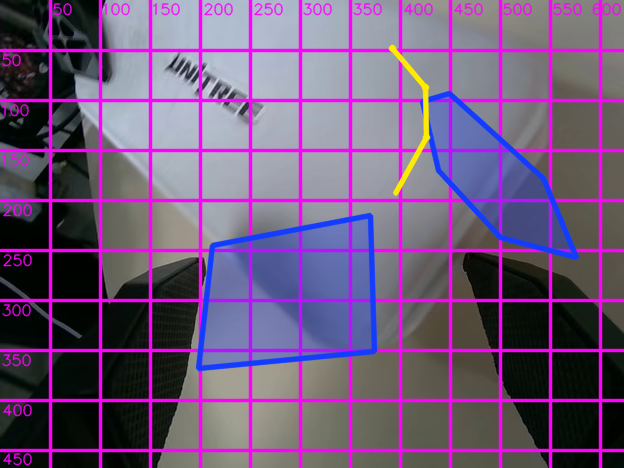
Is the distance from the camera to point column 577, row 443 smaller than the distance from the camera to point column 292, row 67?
yes
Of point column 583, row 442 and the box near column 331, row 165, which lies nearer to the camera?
point column 583, row 442
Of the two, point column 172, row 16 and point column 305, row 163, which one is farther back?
point column 172, row 16
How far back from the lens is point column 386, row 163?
around 0.090 m
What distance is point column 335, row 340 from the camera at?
around 0.090 m
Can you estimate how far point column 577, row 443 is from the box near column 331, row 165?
around 0.073 m
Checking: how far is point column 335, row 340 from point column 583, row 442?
around 0.048 m
